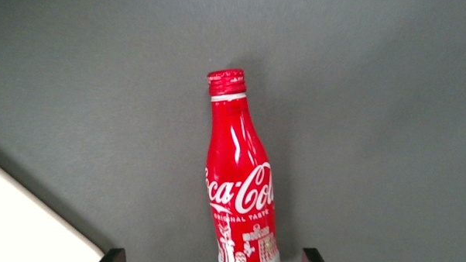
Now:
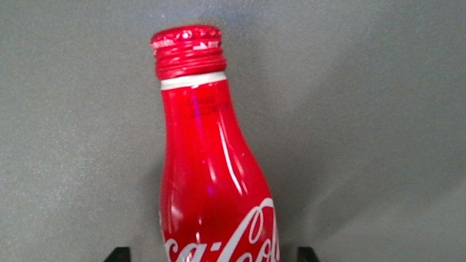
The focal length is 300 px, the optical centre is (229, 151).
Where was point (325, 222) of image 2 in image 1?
[304, 186]
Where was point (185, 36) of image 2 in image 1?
[226, 74]
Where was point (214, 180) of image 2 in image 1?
[238, 151]
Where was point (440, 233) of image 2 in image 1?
[378, 197]
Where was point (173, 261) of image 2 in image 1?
[213, 195]
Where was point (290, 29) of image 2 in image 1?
[283, 69]
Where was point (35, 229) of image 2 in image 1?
[124, 184]
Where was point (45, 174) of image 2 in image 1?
[134, 150]
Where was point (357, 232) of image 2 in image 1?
[324, 194]
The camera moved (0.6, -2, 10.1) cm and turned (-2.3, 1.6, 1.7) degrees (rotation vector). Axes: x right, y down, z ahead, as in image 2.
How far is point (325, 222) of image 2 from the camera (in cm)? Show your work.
Match in image 1: (304, 186)
Lens distortion: small
Corrected for the turn = (304, 186) rotated by (2.3, -1.6, -1.7) degrees = (296, 172)
Parallax in y = 172 - 222 = -50 px
Pixels from centre = 172 - 151 = 21 px
Depth = (focal length * move down - pixels from centre * move ahead) / parallax = (300 * (-2) - 21 * 10.1) / (-50) = (-600 - 212.1) / (-50) = -812.1 / (-50) = 16.2 cm
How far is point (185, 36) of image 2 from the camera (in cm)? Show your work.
Match in image 1: (226, 74)
Lens distortion: small
Corrected for the turn = (226, 74) rotated by (2.3, -1.6, -1.7) degrees = (215, 61)
Parallax in x = 215 - 185 = 30 px
Pixels from centre = 215 - 229 = -14 px
Depth = (focal length * move right - pixels from centre * move ahead) / parallax = (300 * 0.6 - (-14) * 10.1) / 30 = (180 - (-141.4)) / 30 = 321.4 / 30 = 10.7 cm
